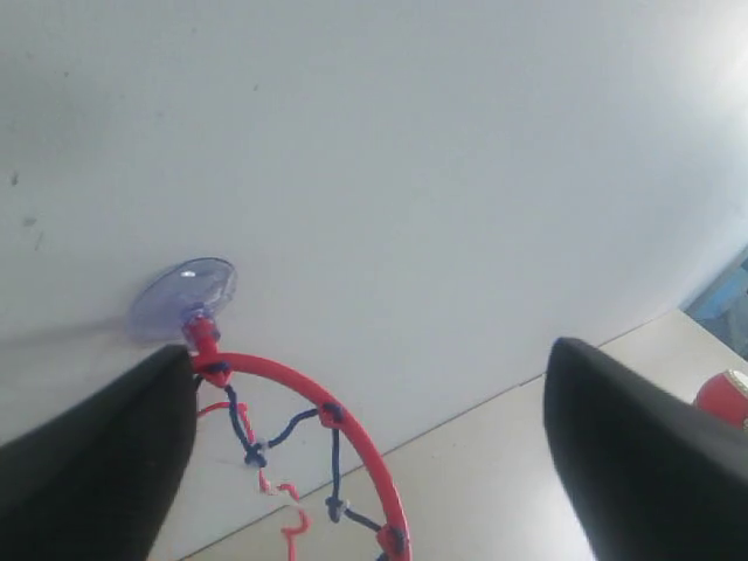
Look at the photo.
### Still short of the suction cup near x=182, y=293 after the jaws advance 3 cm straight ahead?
Yep.

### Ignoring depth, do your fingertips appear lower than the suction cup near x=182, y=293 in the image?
Yep.

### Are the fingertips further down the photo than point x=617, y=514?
Nope.

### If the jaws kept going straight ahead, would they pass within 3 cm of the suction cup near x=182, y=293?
Nope.

